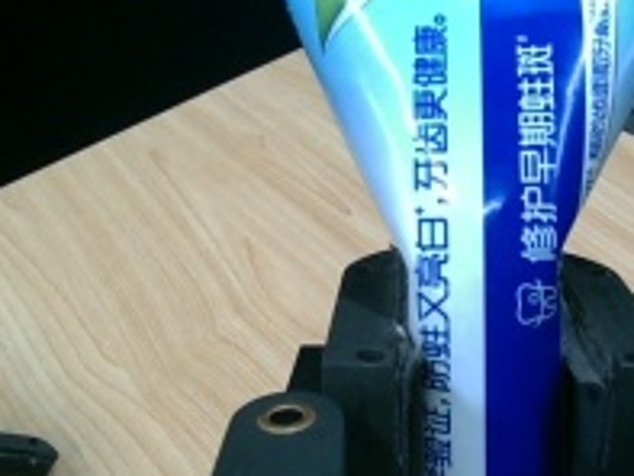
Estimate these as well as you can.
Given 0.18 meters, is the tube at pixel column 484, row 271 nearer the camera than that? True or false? True.
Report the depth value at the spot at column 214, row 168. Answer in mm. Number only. 452
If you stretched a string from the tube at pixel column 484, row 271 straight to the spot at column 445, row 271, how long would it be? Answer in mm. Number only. 5
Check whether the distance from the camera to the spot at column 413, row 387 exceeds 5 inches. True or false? False.
